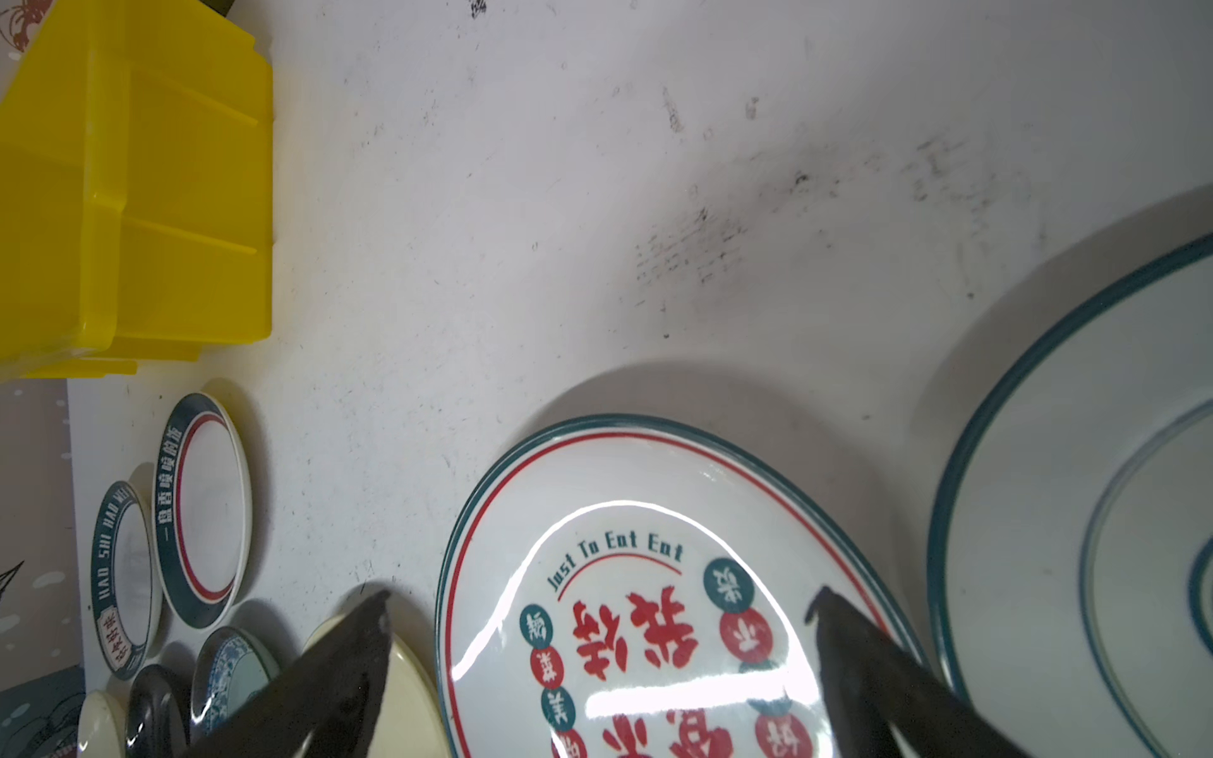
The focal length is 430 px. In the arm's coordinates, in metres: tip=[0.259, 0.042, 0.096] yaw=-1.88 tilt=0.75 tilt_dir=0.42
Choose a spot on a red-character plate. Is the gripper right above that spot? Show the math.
Red-character plate: pixel (642, 570)
Spot straight below the gripper: (705, 529)
Gap right in the picture ≈ -0.028 m
Gap up in the picture ≈ -0.021 m
Picture right, in the arm's axes = (cos(yaw), sin(yaw)) = (cos(-1.88), sin(-1.88)) = (-0.304, -0.953)
Picture up, in the arm's axes = (-sin(yaw), cos(yaw)) = (0.953, -0.304)
Move = gap right * picture right + gap up * picture up = -0.028 * (-0.304, -0.953) + (-0.021) * (0.953, -0.304) = (-0.012, 0.033) m
Target = tip + move = (0.259, 0.042) + (-0.012, 0.033) = (0.247, 0.075) m
Distance to move = sqrt((-0.012)^2 + 0.033^2) = 0.035 m
Lined up (within 0.02 m)? 0.035 >= 0.02, so no
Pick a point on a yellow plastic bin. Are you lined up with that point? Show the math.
Yellow plastic bin: pixel (136, 108)
Spot straight below the gripper: (705, 529)
Gap right in the picture ≈ -0.327 m
Gap up in the picture ≈ 0.213 m
Picture right, in the arm's axes = (cos(yaw), sin(yaw)) = (cos(-1.88), sin(-1.88)) = (-0.304, -0.953)
Picture up, in the arm's axes = (-sin(yaw), cos(yaw)) = (0.953, -0.304)
Move = gap right * picture right + gap up * picture up = -0.327 * (-0.304, -0.953) + 0.213 * (0.953, -0.304) = (0.302, 0.247) m
Target = tip + move = (0.259, 0.042) + (0.302, 0.247) = (0.561, 0.289) m
Distance to move = sqrt(0.302^2 + 0.247^2) = 0.390 m
Lined up (within 0.02 m)? 0.390 >= 0.02, so no
